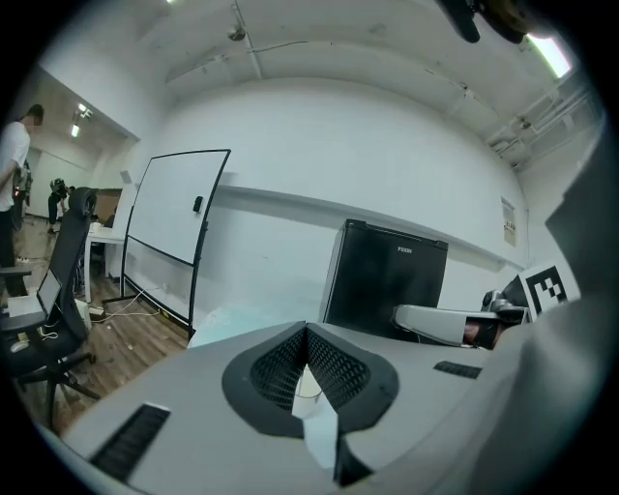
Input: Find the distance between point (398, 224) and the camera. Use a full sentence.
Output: Relative to the camera, point (398, 224) sits at a depth of 102 centimetres.
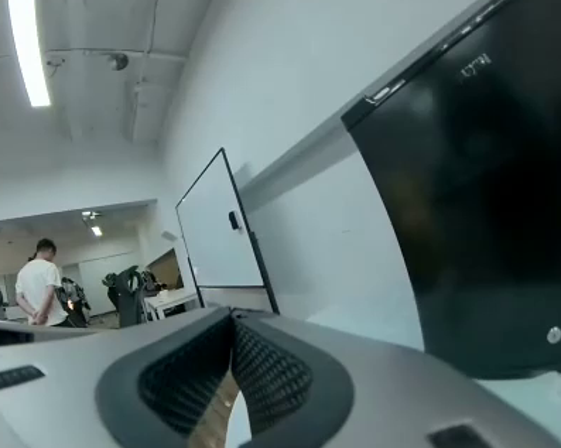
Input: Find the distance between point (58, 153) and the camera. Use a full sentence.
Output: Relative to the camera, point (58, 153) sits at a depth of 182 centimetres.
